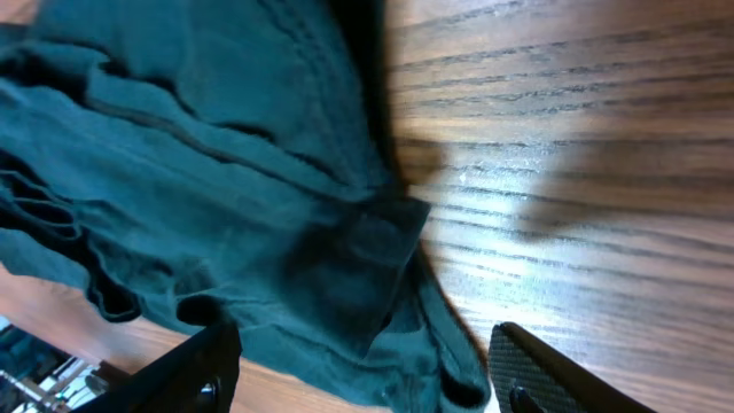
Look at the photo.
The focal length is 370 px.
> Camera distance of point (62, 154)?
approximately 15.6 cm
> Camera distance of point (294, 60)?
approximately 9.4 cm
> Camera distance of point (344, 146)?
approximately 10.1 cm
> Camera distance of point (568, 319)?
approximately 11.4 cm
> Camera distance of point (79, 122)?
approximately 14.1 cm
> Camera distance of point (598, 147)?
approximately 8.1 cm
